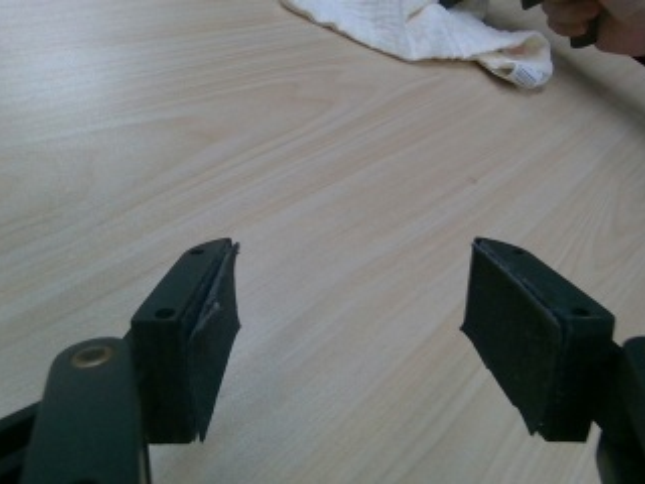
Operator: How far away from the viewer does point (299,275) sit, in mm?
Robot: Maybe 181 millimeters.
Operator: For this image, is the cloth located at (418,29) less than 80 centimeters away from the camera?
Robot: yes
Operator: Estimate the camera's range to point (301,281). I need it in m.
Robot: The depth is 0.179 meters.
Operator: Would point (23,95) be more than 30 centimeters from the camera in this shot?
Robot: no
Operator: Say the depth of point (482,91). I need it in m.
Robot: Approximately 0.328 meters.
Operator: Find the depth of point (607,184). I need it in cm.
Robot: Estimated at 30.7 centimeters.
